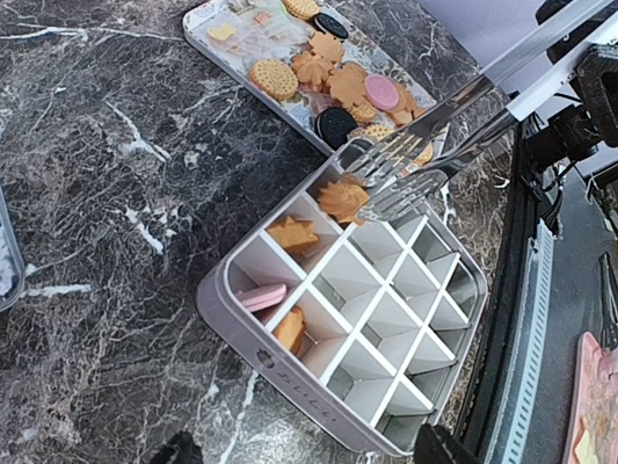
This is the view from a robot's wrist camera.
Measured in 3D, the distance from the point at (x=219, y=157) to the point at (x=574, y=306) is 57.9 centimeters.
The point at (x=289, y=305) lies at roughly 23.0 centimeters from the camera.
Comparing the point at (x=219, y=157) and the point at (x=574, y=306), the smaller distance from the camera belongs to the point at (x=219, y=157).
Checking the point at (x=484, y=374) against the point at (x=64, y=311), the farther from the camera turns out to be the point at (x=484, y=374).
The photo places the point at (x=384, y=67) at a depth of 46.7 centimeters.
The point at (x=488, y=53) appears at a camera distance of 68.6 centimeters.
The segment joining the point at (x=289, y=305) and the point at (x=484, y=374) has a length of 26.0 centimeters.
